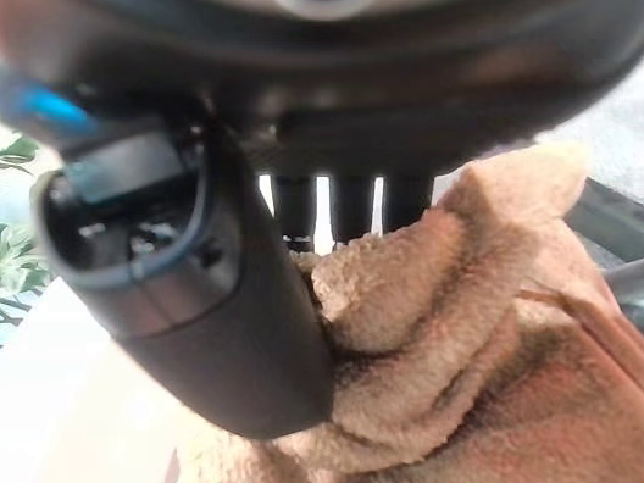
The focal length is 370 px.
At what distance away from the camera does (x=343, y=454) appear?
7.6 centimetres

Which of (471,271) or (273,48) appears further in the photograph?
(471,271)

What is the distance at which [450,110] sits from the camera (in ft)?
0.185

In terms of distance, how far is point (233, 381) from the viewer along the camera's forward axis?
0.201 ft

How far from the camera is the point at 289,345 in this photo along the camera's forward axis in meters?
0.065

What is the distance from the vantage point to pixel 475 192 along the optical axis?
0.269 ft

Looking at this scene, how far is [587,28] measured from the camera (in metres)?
0.047

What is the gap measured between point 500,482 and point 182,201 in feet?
0.265

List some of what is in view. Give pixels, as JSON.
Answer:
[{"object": "cloth", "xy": [467, 388]}]

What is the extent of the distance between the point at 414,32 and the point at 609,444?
87mm

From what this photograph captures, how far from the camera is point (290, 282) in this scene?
66 millimetres

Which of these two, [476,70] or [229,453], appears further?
[229,453]

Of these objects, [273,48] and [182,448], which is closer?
[273,48]

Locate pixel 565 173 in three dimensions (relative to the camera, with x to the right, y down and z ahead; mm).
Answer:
(57, -16, 89)

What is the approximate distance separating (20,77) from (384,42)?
0.049 m

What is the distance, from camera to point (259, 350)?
0.060 metres

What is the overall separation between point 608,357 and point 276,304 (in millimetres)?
76

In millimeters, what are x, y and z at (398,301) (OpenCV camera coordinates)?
(15, 12, 72)
